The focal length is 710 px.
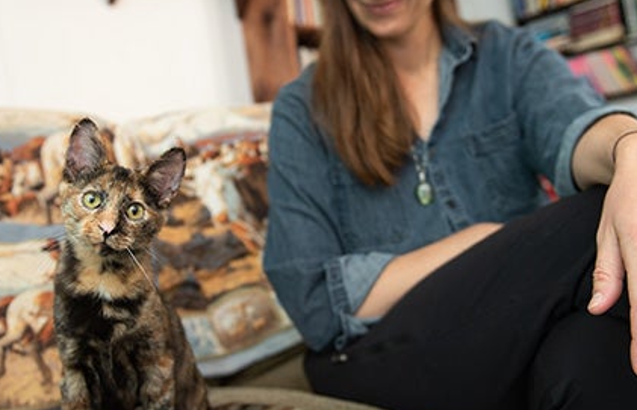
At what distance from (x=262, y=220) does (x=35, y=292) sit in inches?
23.1

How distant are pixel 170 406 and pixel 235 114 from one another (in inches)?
44.6

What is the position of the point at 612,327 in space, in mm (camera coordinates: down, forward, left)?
(135, 810, -323)

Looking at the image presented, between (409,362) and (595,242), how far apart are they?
0.99ft

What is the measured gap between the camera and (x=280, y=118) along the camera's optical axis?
125cm

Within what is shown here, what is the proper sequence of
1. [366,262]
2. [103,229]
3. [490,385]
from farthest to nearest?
1. [366,262]
2. [490,385]
3. [103,229]

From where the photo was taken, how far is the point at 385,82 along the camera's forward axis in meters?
1.27

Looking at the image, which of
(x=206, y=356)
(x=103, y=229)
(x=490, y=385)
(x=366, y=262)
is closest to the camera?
(x=103, y=229)

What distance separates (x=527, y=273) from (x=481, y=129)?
16.9 inches

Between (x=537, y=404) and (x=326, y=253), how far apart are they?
0.40 meters

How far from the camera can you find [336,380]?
1105mm

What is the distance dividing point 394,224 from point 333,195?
0.11 m

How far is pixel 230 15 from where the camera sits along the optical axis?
9.27 ft

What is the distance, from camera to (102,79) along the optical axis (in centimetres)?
235

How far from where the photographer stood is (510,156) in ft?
4.04

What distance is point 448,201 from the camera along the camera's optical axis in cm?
122

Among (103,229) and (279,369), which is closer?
(103,229)

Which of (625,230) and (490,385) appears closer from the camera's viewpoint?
(625,230)

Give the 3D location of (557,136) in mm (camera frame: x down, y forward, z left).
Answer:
(-101, 1075, -352)

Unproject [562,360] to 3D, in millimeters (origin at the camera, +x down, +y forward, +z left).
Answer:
(177, 831, -276)

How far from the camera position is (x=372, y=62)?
1.29 metres

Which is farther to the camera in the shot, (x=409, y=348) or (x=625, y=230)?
(x=409, y=348)

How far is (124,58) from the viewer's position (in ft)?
7.95
